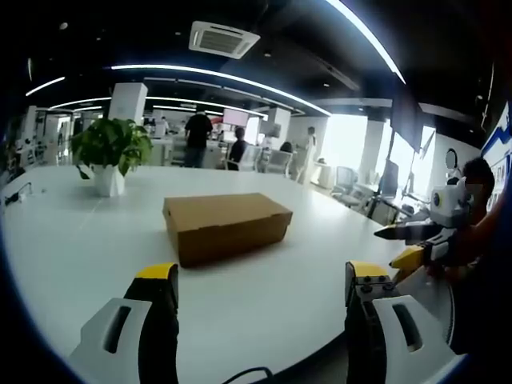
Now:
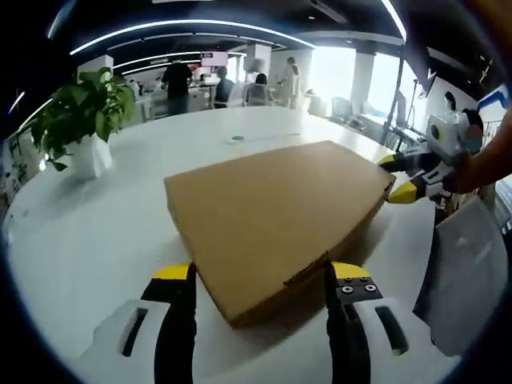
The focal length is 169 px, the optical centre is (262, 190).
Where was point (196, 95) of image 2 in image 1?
[213, 149]
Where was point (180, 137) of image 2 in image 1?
[181, 188]
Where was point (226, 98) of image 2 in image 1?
[238, 158]
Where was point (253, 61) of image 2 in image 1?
[272, 125]
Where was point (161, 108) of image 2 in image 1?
[179, 153]
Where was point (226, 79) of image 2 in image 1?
[242, 140]
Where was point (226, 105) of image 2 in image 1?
[237, 165]
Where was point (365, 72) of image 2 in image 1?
[374, 140]
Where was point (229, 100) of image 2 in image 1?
[241, 160]
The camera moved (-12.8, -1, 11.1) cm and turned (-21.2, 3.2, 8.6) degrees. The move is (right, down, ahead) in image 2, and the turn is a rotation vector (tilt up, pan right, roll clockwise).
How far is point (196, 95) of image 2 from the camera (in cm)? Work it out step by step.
In image 1: (213, 149)
Lens distortion: too large to triangulate
Depth by eye ≈ 245.6 cm
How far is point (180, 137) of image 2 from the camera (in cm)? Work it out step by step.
In image 1: (181, 188)
Lens distortion: too large to triangulate
Depth by eye ≈ 52.5 cm
